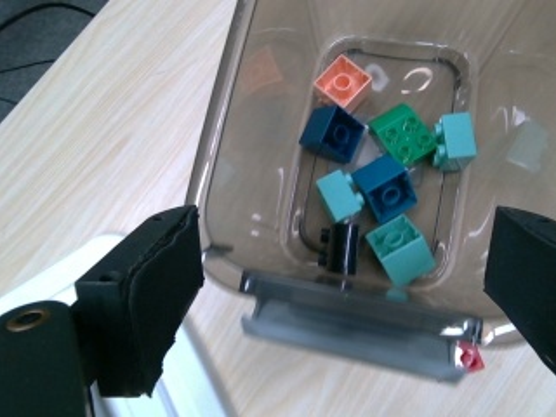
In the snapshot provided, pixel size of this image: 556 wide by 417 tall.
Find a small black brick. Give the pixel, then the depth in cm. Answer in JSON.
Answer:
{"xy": [343, 245], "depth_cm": 25.4}

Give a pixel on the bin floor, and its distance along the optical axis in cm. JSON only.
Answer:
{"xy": [367, 80], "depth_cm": 27.6}

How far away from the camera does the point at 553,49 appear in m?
0.171

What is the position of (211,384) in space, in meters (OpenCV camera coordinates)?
(-0.047, 0.125, 0.271)

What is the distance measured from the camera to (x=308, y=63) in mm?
301

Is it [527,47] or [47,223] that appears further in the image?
[47,223]

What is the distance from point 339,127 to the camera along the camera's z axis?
0.275m

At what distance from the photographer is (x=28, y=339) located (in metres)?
0.061

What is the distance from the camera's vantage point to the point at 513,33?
22.9 centimetres

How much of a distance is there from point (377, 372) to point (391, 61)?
0.242 metres

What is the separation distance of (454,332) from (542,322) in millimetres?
69

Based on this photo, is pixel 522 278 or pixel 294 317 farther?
pixel 294 317

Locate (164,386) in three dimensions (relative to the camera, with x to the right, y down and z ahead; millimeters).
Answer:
(-82, 130, 281)

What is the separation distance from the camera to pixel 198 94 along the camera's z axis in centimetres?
33.5

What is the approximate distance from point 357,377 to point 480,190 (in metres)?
0.164

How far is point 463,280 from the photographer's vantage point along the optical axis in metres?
0.260

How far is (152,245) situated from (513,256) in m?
0.082

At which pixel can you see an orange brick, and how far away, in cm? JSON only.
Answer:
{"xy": [343, 82], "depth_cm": 28.6}

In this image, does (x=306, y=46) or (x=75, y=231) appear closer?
(x=306, y=46)

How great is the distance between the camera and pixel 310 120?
288 mm
